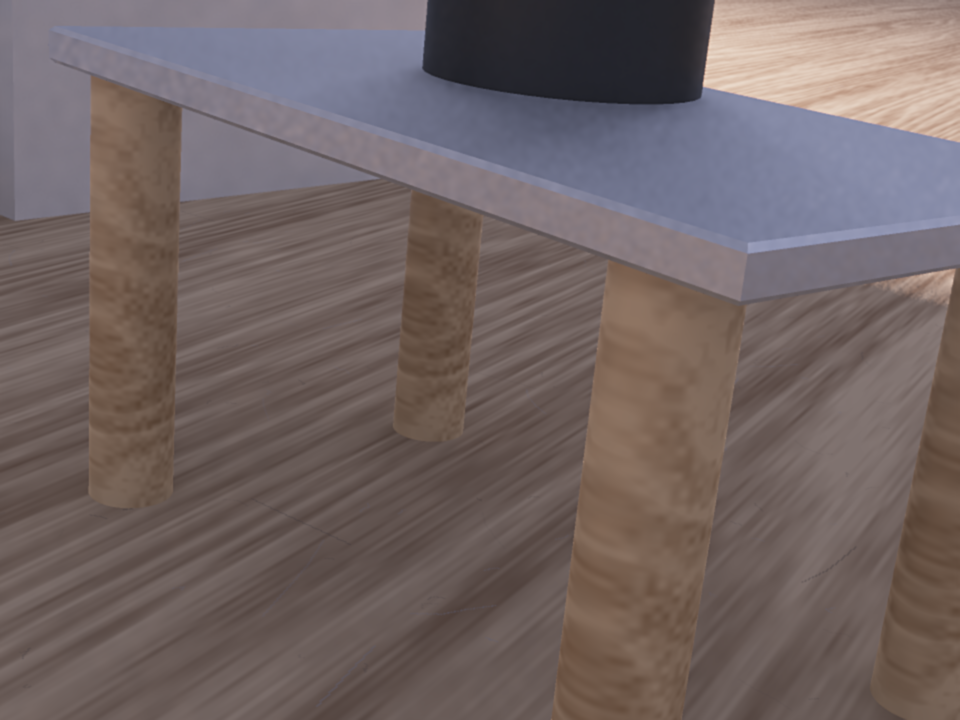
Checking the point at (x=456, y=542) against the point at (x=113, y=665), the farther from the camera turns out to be the point at (x=456, y=542).
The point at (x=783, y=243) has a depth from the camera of 17.6 centimeters.
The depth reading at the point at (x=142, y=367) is 32.1 centimeters.
